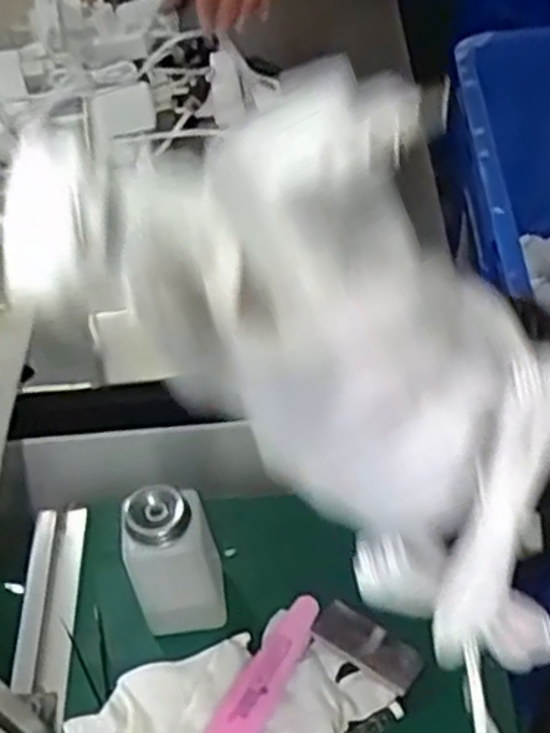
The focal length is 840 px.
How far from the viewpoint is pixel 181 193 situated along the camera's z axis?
8.75 inches

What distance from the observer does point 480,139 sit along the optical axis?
0.773m

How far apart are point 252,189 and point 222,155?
1.1cm

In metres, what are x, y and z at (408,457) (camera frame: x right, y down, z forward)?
(0.034, 0.023, 0.214)

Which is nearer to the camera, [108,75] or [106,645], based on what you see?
[106,645]

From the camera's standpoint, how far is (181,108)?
0.820 meters

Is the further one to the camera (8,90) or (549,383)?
(8,90)

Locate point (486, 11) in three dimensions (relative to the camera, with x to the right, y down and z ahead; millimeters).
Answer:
(417, -687, 1761)

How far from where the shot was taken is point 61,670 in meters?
0.562

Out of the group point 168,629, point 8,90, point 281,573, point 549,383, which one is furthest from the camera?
point 8,90

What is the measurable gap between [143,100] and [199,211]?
63.8 cm

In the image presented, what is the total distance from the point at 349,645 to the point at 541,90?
68.9cm

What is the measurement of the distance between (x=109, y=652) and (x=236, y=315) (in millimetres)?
416

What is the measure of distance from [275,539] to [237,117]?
422 mm

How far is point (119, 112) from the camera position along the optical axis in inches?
31.81

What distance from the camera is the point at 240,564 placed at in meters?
0.623

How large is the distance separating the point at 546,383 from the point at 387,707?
0.370 metres

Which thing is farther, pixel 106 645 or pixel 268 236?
pixel 106 645

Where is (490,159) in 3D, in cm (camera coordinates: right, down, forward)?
(18.6, -17.4, 75.1)

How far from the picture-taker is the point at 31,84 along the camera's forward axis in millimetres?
784

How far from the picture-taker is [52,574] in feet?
2.033

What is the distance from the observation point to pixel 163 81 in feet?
2.777

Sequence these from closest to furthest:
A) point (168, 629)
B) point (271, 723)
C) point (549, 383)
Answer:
point (549, 383) → point (271, 723) → point (168, 629)
